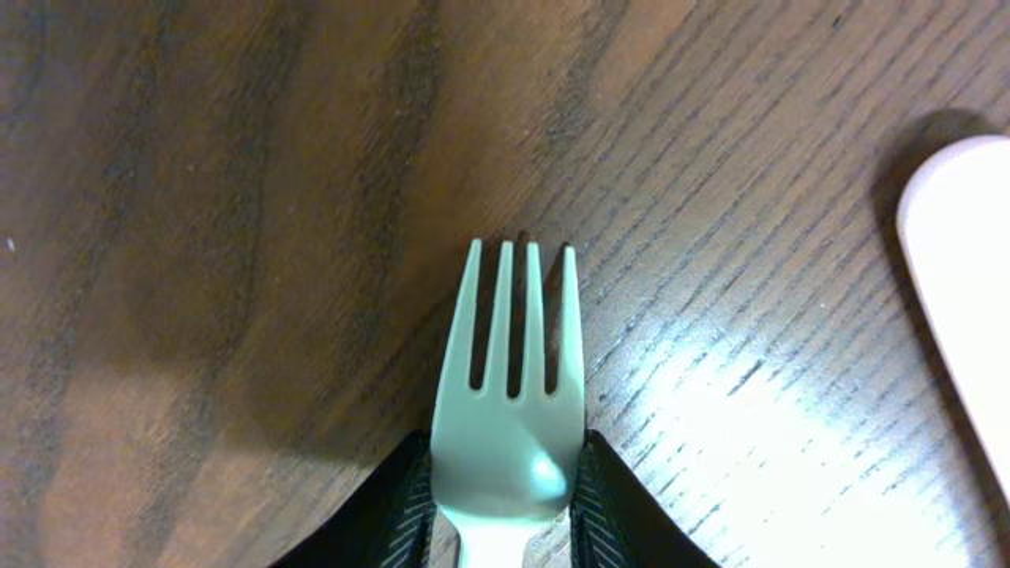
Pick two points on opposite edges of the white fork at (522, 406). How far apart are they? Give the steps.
Actual size: about 2.5 cm
Edge pixels: (437, 400), (585, 412)
Size in pixels = sqrt((585 - 437)^2 + (412 - 400)^2) = 148 px
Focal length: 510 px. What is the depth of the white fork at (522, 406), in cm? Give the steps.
Depth = focal length * actual size / size in pixels = 510 * 2.5 / 148 = 8.6 cm
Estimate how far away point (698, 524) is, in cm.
10.2
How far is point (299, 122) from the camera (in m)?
0.08
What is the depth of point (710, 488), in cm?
9.9
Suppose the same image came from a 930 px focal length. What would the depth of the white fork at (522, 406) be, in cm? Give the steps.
Depth = focal length * actual size / size in pixels = 930 * 2.5 / 148 = 15.7 cm
